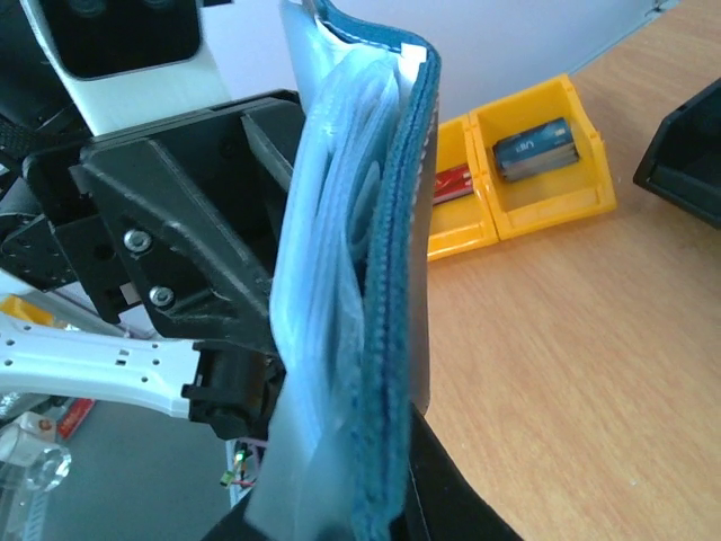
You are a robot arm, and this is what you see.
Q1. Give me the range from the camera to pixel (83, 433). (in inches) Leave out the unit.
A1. 28.0

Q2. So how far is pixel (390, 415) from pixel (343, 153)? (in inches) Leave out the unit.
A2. 1.8

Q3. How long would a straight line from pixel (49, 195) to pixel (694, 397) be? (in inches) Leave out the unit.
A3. 17.2

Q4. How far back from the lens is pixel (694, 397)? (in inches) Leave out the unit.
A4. 13.6

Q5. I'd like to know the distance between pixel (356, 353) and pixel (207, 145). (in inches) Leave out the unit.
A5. 3.9

